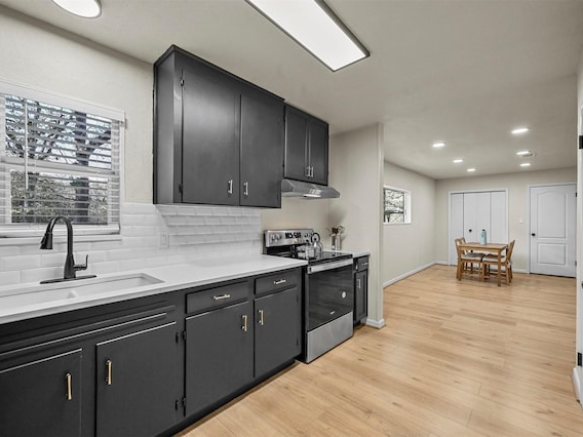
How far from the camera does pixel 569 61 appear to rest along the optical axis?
2077 millimetres

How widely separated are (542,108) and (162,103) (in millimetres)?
3734

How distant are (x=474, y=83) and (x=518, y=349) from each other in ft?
8.75

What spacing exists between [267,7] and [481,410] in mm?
2937

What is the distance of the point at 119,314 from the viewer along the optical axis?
150 centimetres

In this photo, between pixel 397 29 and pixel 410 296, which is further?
pixel 410 296

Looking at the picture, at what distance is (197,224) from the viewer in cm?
252

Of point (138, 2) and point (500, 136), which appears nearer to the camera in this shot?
point (138, 2)

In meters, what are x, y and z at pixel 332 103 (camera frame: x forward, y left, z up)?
(2.91, -0.42, 1.19)

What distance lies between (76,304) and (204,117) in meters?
1.48

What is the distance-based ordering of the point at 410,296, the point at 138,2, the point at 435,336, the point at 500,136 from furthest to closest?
the point at 410,296
the point at 500,136
the point at 435,336
the point at 138,2

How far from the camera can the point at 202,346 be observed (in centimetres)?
184

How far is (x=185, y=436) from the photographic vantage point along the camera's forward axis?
1739mm

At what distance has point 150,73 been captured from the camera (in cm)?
224

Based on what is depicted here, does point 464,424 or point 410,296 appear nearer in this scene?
point 464,424

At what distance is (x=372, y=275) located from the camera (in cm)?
348

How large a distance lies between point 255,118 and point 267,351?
6.48ft

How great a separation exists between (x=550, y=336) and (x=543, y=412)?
67.0 inches

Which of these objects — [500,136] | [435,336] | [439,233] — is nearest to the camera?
[435,336]

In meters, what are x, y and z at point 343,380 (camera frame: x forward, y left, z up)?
(2.32, -0.43, -1.33)

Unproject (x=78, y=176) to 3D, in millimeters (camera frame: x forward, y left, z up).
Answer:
(1932, 1410, 276)

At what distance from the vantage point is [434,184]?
26.0 feet

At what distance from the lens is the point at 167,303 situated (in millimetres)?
1681
